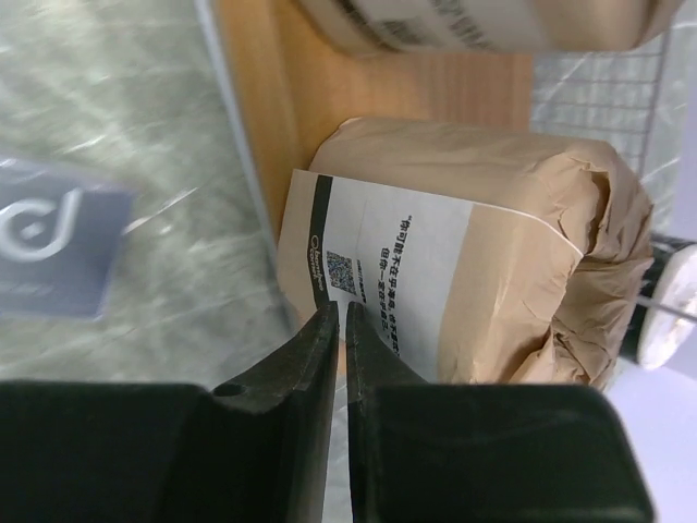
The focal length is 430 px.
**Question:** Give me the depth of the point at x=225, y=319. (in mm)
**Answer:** 204

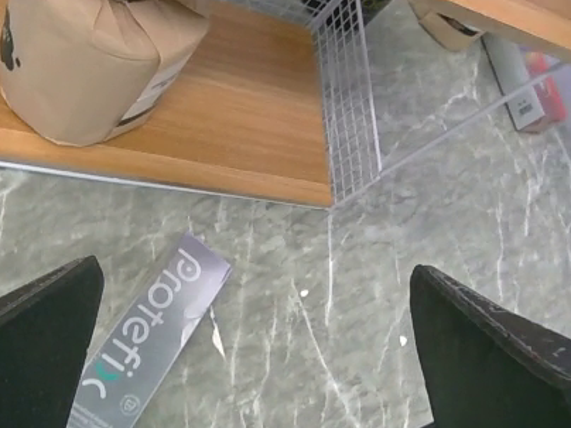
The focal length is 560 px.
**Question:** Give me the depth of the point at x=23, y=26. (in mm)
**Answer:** 310

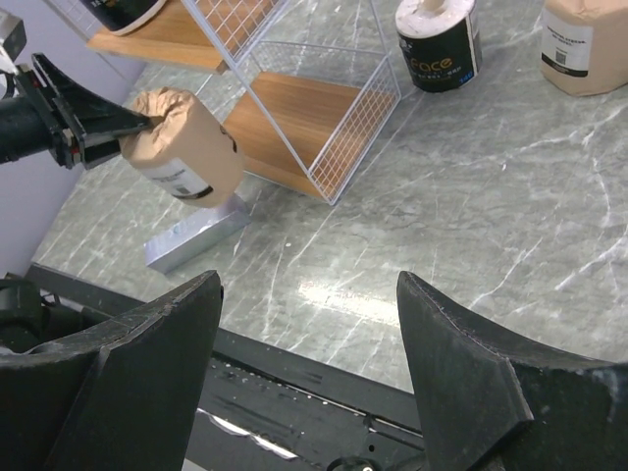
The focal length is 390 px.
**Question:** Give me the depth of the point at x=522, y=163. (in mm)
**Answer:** 453

